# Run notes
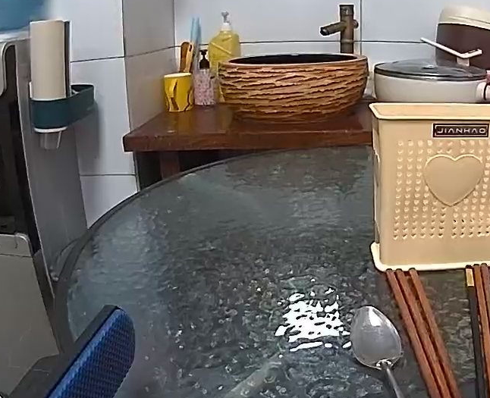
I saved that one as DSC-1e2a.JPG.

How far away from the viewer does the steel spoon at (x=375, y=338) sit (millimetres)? 318
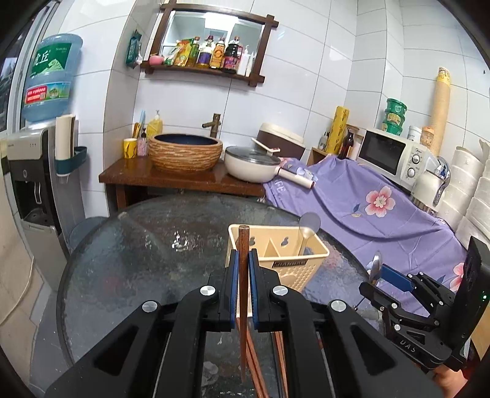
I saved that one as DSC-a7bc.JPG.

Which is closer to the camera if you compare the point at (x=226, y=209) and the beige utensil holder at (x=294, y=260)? beige utensil holder at (x=294, y=260)
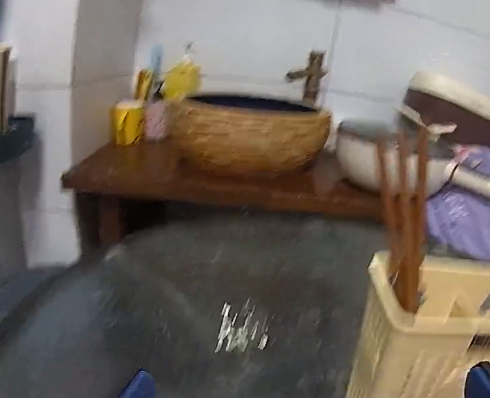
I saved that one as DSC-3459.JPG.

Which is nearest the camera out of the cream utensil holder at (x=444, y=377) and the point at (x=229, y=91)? cream utensil holder at (x=444, y=377)
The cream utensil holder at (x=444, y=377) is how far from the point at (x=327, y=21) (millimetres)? 1110
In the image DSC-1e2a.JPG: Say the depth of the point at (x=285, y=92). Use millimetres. 1015
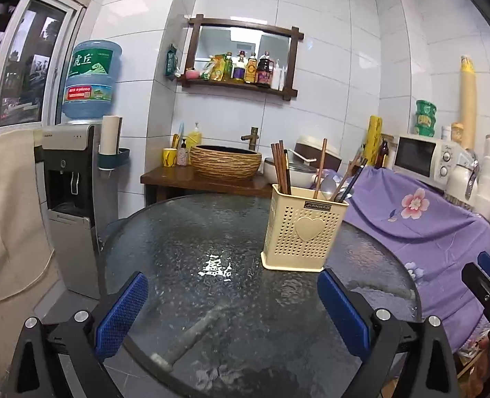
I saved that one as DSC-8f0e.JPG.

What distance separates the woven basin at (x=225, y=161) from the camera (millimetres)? 959
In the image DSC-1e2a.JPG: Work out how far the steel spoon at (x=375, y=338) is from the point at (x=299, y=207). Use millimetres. 310
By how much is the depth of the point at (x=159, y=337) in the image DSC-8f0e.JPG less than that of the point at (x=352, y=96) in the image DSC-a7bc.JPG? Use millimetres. 864
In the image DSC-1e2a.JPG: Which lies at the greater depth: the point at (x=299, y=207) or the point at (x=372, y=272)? point at (x=299, y=207)
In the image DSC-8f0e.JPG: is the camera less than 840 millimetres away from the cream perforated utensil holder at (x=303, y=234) Yes
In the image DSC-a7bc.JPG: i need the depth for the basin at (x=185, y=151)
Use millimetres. 736
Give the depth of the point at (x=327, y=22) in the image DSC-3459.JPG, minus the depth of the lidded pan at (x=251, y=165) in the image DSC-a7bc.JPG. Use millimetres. 281
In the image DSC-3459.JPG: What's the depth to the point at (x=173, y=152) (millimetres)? 1011
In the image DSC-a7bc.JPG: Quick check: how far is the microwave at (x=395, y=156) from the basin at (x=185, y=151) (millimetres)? 1031
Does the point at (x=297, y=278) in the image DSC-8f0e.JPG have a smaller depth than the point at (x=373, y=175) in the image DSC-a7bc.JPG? Yes
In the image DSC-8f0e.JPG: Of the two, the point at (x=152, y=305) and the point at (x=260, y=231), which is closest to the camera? point at (x=152, y=305)
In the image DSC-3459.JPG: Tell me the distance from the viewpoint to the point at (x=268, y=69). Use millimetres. 1158
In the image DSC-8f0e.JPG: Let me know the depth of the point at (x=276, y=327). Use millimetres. 258
